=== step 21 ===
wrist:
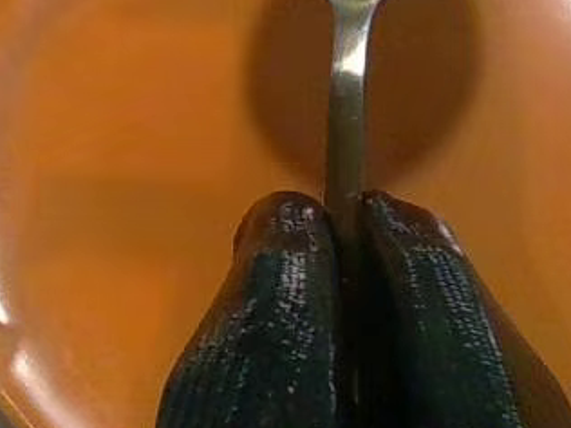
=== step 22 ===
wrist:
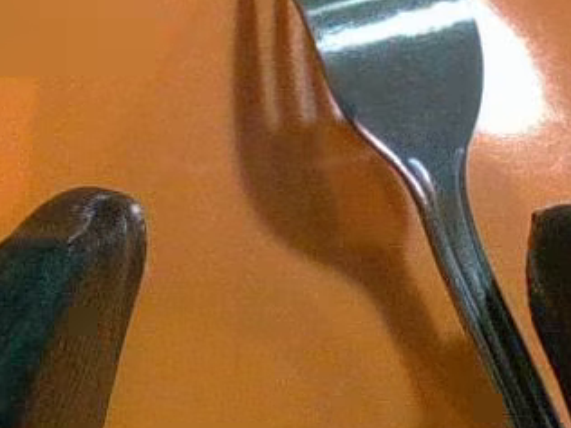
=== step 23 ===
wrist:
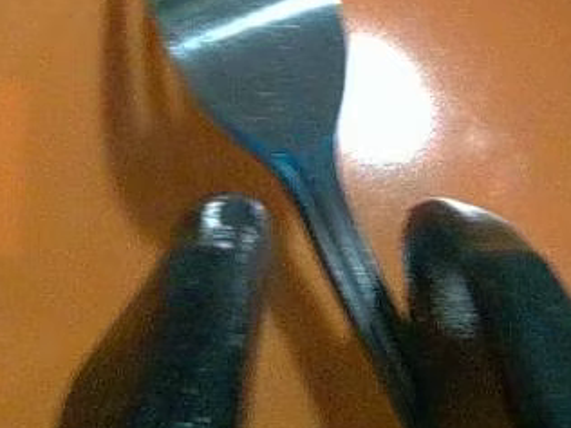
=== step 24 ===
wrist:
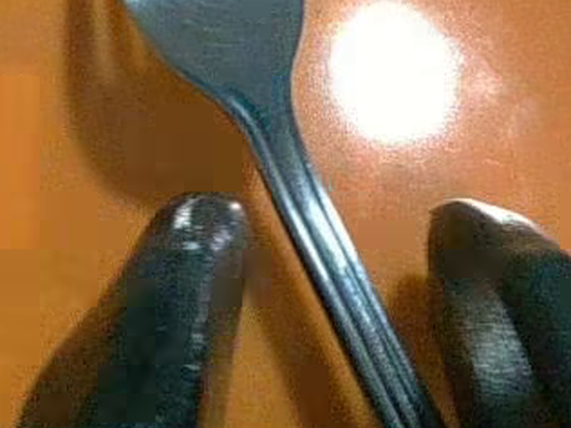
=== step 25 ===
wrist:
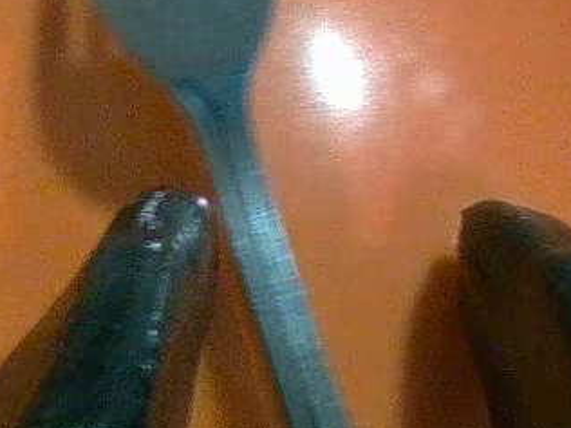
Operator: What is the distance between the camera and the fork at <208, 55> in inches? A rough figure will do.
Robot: About 4 inches.
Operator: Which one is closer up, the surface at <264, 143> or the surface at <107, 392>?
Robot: That's the surface at <107, 392>.
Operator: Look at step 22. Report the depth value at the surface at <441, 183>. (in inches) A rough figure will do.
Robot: Somewhere near 4 inches.
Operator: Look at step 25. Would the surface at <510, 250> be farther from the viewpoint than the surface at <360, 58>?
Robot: No.
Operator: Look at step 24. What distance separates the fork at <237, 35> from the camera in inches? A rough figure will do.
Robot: It's roughly 4 inches from the lens.
